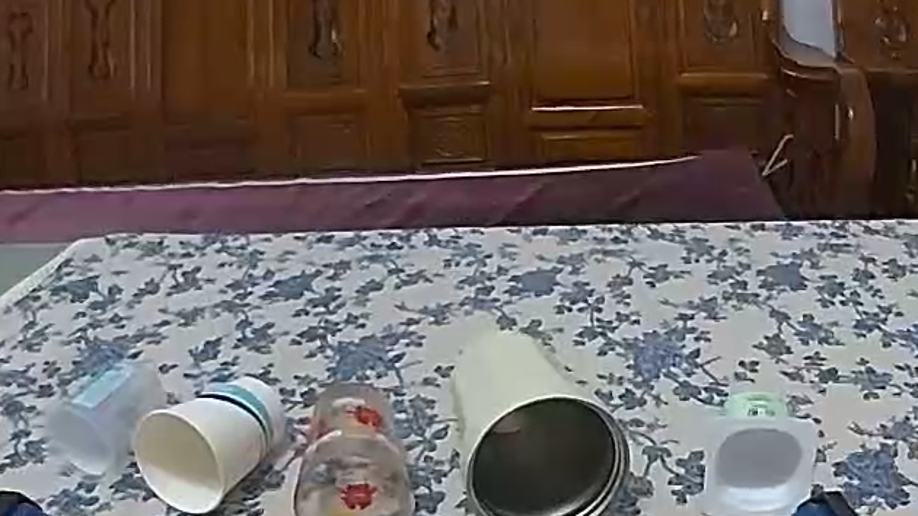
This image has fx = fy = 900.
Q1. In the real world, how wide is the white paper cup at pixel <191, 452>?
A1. 0.06 metres

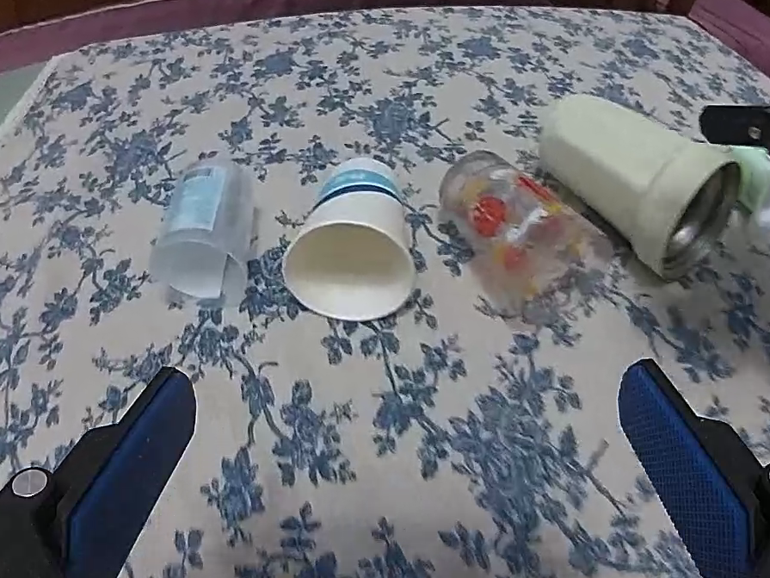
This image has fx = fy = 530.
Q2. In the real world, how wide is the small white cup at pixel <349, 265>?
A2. 0.06 metres

